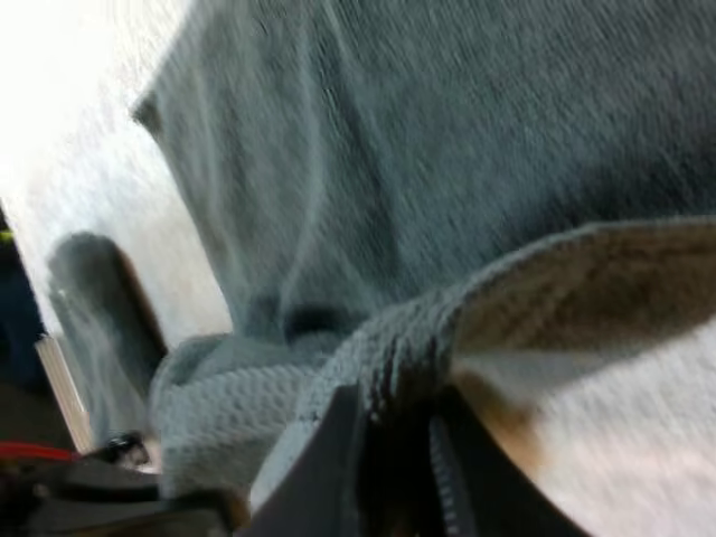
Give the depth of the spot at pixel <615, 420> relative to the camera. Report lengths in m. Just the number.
0.206
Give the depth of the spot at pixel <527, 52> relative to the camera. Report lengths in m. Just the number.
0.195
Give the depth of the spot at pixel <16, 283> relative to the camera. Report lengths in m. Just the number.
0.684
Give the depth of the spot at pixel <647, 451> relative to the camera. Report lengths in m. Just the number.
0.201
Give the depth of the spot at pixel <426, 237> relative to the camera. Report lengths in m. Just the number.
0.246
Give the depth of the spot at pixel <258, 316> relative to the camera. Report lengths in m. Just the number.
0.341
